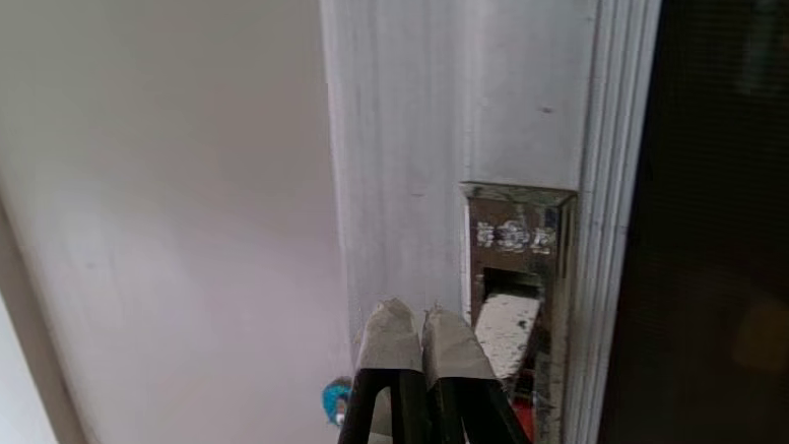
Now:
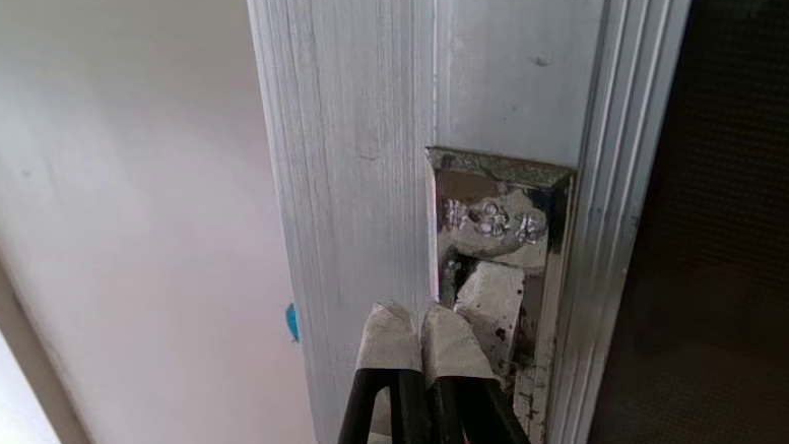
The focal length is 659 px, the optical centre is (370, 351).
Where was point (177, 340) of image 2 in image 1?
[215, 424]
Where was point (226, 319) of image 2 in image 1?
[264, 402]
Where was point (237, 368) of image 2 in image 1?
out of view
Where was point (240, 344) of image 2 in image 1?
[275, 427]
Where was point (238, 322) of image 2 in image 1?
[275, 405]
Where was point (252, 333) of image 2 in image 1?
[288, 415]
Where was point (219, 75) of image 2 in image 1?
[273, 178]
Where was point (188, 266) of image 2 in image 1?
[231, 351]
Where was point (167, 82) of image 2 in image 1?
[225, 185]
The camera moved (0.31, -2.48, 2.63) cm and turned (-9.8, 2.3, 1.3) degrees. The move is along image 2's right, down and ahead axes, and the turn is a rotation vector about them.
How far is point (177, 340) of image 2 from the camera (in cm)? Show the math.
Same point in image 1: (215, 424)
Lens distortion: small
Corrected for the turn = (215, 424) rotated by (9.8, -2.3, -1.3) degrees = (188, 315)
Shift in y = 315 - 340 = -25 px
Pixels from centre = 315 - 351 = -36 px
Depth = (focal length · move down - pixels from centre · move ahead) / shift = (659 · (-2.48) - (-36) · 2.63) / (-25) = (-1634.32 - (-94.68)) / (-25) = -1539.64 / (-25) = 61.6 cm
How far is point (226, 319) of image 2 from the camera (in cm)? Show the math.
Same point in image 1: (264, 402)
Lens distortion: small
Corrected for the turn = (264, 402) rotated by (9.8, -2.3, -1.3) degrees = (236, 292)
Shift in y = 292 - 319 = -27 px
Pixels from centre = 292 - 351 = -59 px
Depth = (focal length · move down - pixels from centre · move ahead) / shift = (659 · (-2.48) - (-59) · 2.63) / (-27) = (-1634.32 - (-155.17)) / (-27) = -1479.15 / (-27) = 54.8 cm
